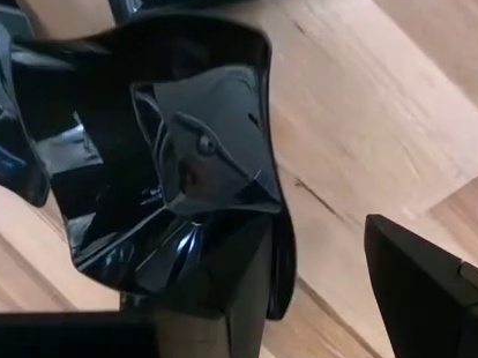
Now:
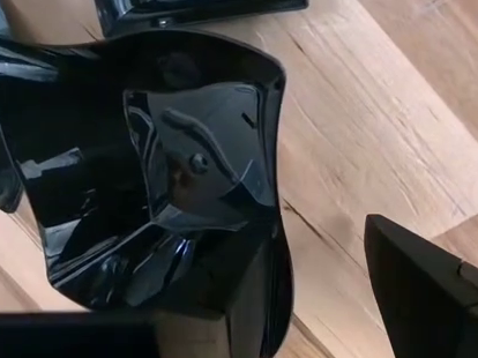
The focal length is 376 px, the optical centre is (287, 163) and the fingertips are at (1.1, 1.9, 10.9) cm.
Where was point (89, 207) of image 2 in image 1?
[105, 198]
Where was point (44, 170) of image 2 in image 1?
[65, 163]
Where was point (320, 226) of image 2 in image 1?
[329, 198]
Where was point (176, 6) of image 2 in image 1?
out of view
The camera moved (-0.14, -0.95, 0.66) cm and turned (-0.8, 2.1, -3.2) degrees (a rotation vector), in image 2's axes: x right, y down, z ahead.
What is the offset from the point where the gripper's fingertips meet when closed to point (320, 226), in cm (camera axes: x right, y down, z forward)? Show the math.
Same point in image 1: (329, 198)
Lens distortion: small
Corrected for the turn = (329, 198) rotated by (0.8, -2.1, 3.2) degrees = (313, 195)
Shift in y = 195 - 226 = -31 px
Pixels from centre = 195 - 163 = 32 px
Depth = (focal length × move down - pixels from centre × move ahead) / shift = (376 × (-0.95) - 32 × 0.66) / (-31) = (-357.2 - 21.12) / (-31) = -378.32 / (-31) = 12.2 cm
Right of the camera = (x - centre x) × depth / focal length = (320 - 287) × 12.2 / 376 = 1.1 cm
Down from the camera = (y - centre y) × depth / focal length = (226 - 163) × 12.2 / 376 = 2.0 cm
From the fingertips = (right, down, depth) - fingertips = (1.1, 2.0, 12.2) - (1.1, 1.9, 10.9) = (0.0, 0.1, 1.3) cm
Between the fingers? maybe
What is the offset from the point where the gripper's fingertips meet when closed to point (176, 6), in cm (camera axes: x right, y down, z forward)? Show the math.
Same point in image 1: out of view, so can't triangulate
Estimated depth ≈ 10.6 cm
Right of the camera = (x - centre x) × depth / focal length = (176 - 287) × 10.6 / 376 = -3.1 cm
Down from the camera = (y - centre y) × depth / focal length = (6 - 163) × 10.6 / 376 = -4.4 cm
From the fingertips = (right, down, depth) - fingertips = (-3.1, -4.4, 10.6) - (1.1, 1.9, 10.9) = (-4.2, -6.3, -0.3) cm
Between the fingers? no
